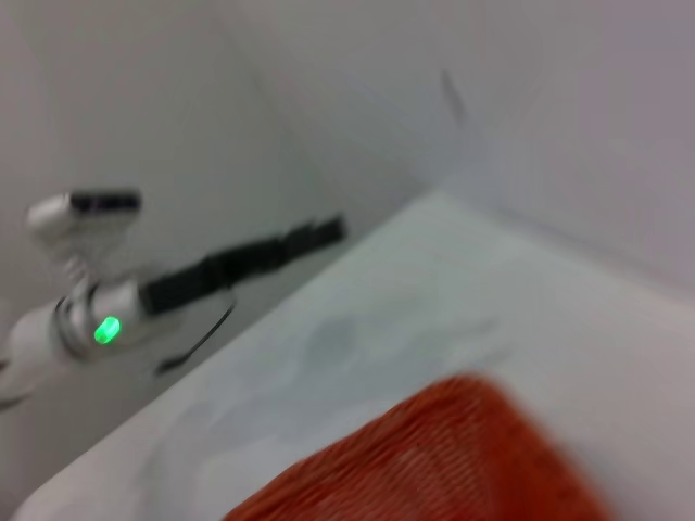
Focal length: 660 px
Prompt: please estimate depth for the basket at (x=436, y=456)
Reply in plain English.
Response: From the viewpoint of this photo, the basket at (x=436, y=456) is 47.1 cm away.

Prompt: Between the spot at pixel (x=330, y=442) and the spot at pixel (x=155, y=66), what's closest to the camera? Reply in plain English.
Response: Of the two, the spot at pixel (x=330, y=442) and the spot at pixel (x=155, y=66), the one nearest the camera is the spot at pixel (x=330, y=442).

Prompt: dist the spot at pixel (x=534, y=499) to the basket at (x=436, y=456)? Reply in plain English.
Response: The spot at pixel (x=534, y=499) and the basket at (x=436, y=456) are 8.5 cm apart.

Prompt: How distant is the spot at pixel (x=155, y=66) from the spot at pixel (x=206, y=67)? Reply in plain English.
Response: The vector from the spot at pixel (x=206, y=67) to the spot at pixel (x=155, y=66) has a length of 9.4 cm.

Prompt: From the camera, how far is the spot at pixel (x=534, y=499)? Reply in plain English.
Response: The depth at the spot at pixel (x=534, y=499) is 40.4 cm.

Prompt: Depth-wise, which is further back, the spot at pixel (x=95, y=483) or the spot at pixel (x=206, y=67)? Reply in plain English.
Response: Of the spot at pixel (x=95, y=483) and the spot at pixel (x=206, y=67), the more distant from the viewpoint is the spot at pixel (x=206, y=67).

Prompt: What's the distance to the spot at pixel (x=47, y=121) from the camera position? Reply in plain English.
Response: Seen from the camera, the spot at pixel (x=47, y=121) lies at a depth of 111.8 cm.

